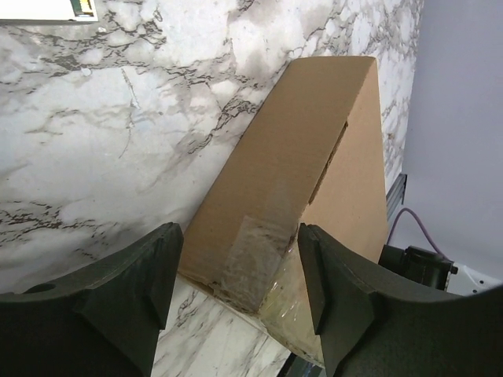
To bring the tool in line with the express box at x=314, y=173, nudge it right.
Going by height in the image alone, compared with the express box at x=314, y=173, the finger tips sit lower.
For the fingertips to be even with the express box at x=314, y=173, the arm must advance 0.03 m.
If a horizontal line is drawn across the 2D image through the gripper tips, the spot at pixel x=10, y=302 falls below it.
